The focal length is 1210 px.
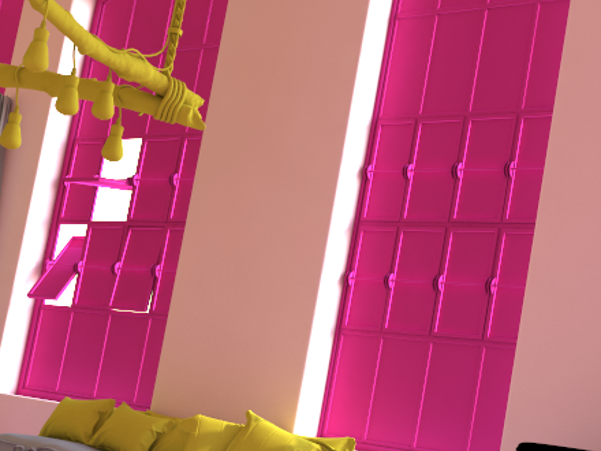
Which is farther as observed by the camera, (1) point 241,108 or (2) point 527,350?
(1) point 241,108

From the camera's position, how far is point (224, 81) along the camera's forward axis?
7257 millimetres

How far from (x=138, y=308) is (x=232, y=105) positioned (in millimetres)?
1389

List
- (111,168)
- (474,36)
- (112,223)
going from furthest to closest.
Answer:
(111,168), (112,223), (474,36)

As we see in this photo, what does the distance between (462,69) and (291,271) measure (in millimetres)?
1402

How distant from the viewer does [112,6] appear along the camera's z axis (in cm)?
849

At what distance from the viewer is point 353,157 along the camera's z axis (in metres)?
6.60

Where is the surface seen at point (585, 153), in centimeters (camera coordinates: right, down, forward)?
(131, -33, 560)

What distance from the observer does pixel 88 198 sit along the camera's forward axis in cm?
813

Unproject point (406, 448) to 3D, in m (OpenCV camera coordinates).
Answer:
(0.53, 1.13, 6.04)

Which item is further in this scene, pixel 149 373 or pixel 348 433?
pixel 149 373

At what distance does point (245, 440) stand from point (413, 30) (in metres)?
2.45

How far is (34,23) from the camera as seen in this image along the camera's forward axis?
28.3 ft

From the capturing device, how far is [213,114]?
23.8 feet

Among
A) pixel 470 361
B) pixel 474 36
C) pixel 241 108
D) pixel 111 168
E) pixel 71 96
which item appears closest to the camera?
pixel 71 96

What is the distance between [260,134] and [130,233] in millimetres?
1323

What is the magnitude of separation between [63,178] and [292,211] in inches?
89.8

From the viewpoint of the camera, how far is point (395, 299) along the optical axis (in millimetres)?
6327

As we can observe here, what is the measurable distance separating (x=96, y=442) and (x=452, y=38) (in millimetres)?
2881

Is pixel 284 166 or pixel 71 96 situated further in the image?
pixel 284 166

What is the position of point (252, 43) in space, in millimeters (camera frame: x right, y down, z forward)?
(-282, -1060, 7194)

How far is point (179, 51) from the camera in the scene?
312 inches

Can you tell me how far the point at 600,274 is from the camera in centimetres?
539
